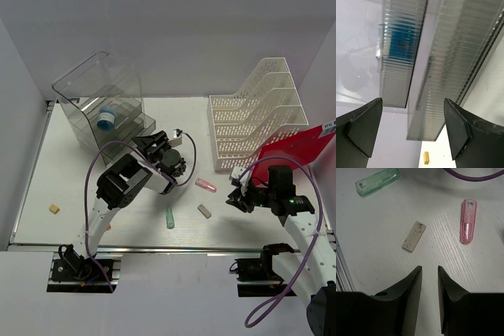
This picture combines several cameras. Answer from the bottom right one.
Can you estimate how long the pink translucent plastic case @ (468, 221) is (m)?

0.086 meters

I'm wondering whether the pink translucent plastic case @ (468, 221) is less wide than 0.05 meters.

yes

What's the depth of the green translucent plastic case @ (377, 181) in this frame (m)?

0.252 meters

